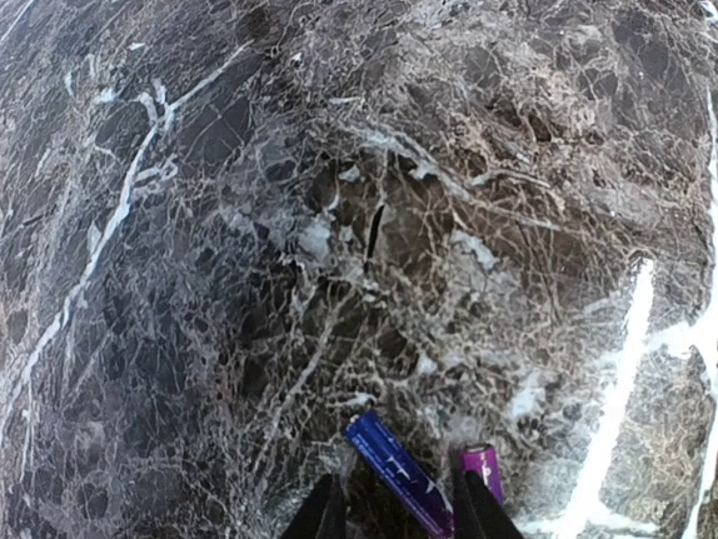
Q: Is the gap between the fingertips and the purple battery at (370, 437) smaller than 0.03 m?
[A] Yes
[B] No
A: [A]
